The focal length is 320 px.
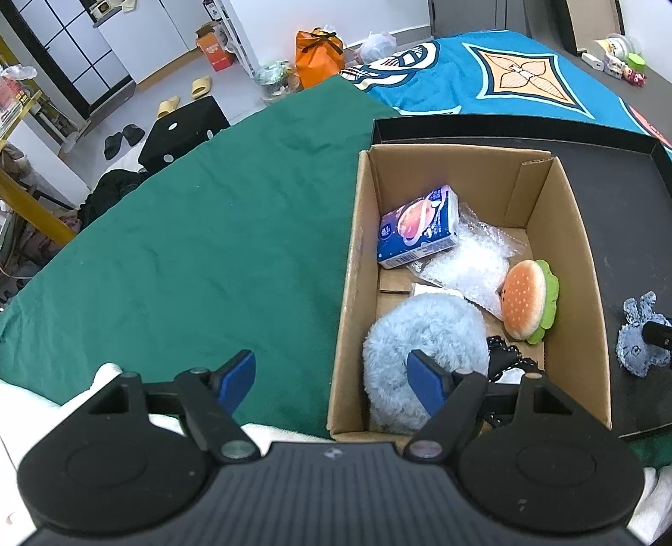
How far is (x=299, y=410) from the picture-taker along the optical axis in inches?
10.03

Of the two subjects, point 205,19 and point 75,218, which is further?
point 205,19

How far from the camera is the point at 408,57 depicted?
0.446 metres

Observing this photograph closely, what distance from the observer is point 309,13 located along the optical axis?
40.27 inches

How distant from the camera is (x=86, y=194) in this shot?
1.321 meters

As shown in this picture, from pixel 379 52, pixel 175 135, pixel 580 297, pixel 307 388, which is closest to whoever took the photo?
pixel 580 297

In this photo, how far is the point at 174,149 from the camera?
2.961 ft

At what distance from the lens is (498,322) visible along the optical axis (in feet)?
0.770

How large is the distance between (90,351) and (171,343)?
0.165 metres

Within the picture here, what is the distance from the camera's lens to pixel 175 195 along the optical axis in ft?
1.386

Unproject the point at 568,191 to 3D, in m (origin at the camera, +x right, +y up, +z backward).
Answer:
(0.161, 0.057, -0.174)

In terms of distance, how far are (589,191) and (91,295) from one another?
2.224 feet

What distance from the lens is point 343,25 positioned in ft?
3.676

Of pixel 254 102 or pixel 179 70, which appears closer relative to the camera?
pixel 254 102

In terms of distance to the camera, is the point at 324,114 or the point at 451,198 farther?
the point at 324,114

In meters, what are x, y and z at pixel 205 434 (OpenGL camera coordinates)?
(-0.030, -0.036, -0.062)

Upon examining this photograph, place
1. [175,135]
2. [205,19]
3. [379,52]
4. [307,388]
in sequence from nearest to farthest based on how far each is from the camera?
1. [307,388]
2. [175,135]
3. [379,52]
4. [205,19]

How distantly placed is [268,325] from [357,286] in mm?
140

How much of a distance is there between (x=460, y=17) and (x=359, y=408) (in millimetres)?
1630

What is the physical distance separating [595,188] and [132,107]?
257.5 cm

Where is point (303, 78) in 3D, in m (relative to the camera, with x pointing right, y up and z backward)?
(-0.131, 0.795, -1.132)

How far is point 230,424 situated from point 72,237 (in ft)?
3.808

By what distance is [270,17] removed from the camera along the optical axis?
0.985 m
